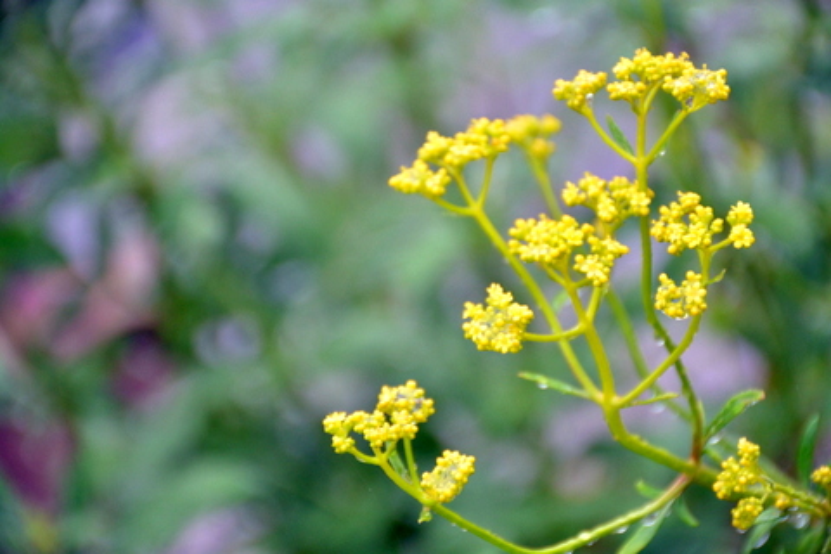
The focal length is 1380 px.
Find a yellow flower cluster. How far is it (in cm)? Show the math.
Pixel: (471, 149)
Edges: (390, 182), (558, 120)
Apparent span = sqrt((558 - 390)^2 + (182 - 120)^2) = 179 px
Real span ≈ 3.1 cm
Depth = focal length * real span / apparent span = 1380 * 3.1 / 179 = 23.9 cm
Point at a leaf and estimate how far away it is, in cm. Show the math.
Pixel: (807, 450)
Edges: (802, 482), (814, 414)
Apparent span = sqrt((814 - 802)^2 + (482 - 414)^2) = 69 px
Real span ≈ 1.2 cm
Depth = focal length * real span / apparent span = 1380 * 1.2 / 69 = 24.0 cm
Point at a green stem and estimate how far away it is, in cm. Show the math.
Pixel: (535, 296)
Edges: (476, 206), (596, 393)
Apparent span = sqrt((596 - 476)^2 + (393 - 206)^2) = 222 px
Real span ≈ 3.7 cm
Depth = focal length * real span / apparent span = 1380 * 3.7 / 222 = 23.0 cm
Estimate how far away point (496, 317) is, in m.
0.23
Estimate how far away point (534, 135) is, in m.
0.27
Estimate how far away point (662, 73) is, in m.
0.23
